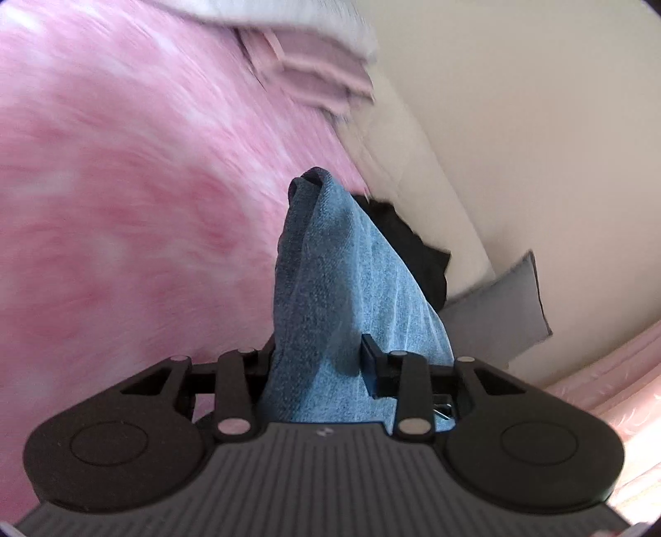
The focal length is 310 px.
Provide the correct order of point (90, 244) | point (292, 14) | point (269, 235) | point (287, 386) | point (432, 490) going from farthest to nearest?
point (292, 14), point (269, 235), point (90, 244), point (287, 386), point (432, 490)

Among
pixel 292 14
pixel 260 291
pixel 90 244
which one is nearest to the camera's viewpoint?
pixel 90 244

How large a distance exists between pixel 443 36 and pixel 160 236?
49.37 inches

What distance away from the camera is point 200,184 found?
0.304 m

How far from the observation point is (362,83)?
833 millimetres

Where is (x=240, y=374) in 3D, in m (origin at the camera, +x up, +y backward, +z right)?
(-0.033, -0.087, -0.025)

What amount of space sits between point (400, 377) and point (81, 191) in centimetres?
23.9

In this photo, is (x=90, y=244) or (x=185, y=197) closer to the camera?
(x=90, y=244)

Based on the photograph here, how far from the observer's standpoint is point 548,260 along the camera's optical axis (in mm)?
910

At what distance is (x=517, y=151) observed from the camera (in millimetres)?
898

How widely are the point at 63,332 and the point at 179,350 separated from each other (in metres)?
0.088

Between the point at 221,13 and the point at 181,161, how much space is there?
45.4 centimetres

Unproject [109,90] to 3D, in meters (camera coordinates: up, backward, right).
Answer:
(0.179, -0.225, -0.222)

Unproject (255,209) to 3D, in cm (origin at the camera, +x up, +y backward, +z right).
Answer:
(6.8, -37.7, -8.7)

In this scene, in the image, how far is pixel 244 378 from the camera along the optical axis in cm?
8.5

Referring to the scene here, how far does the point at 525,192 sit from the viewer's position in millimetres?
914

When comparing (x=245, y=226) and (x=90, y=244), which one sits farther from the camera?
(x=245, y=226)

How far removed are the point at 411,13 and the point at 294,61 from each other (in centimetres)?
77.2

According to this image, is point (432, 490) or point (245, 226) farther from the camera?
point (245, 226)

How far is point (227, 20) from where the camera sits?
0.497 metres

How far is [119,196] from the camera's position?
0.678ft

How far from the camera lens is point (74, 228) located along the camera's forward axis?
0.527 feet

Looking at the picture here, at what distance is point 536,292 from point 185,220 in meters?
1.001
